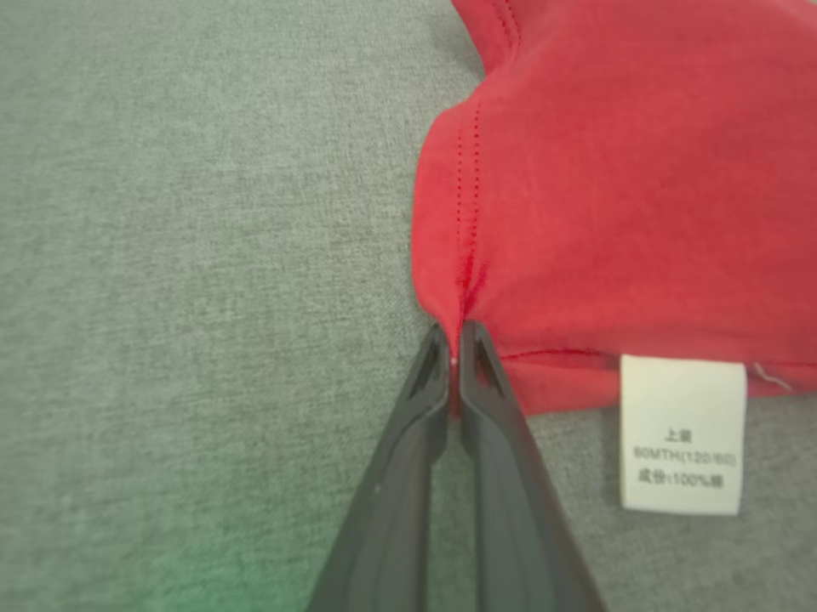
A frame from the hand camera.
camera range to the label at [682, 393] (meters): 0.09
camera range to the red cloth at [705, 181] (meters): 0.11
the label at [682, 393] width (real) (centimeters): 3
